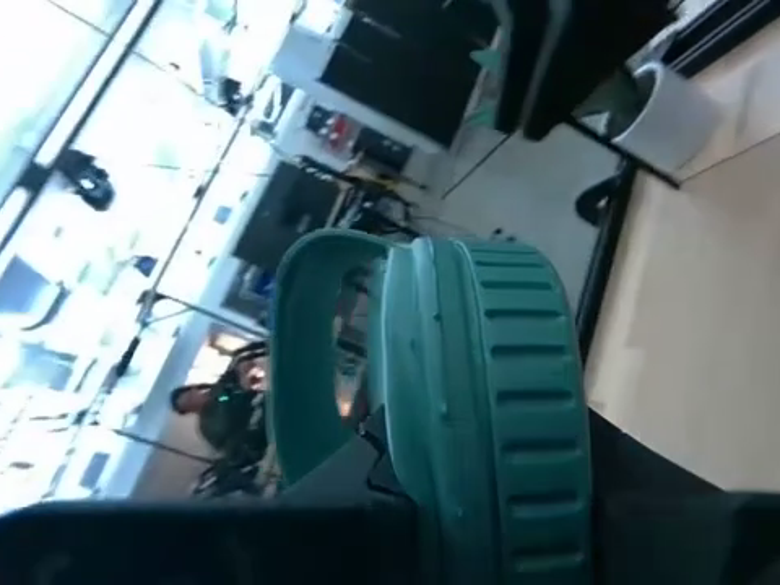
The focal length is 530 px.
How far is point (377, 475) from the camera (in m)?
0.063
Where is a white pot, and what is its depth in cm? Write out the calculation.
Location: (667, 137)
Edge pixels: (642, 156), (686, 80)
Apparent span = √((686 − 642)² + (156 − 80)²) = 88 px
Physical span ≈ 8.6 cm
Distance from the camera = focal length × physical span / apparent span = 530 × 8.6 / 88 = 51.8 cm
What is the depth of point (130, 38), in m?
2.569
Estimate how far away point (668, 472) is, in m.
0.064
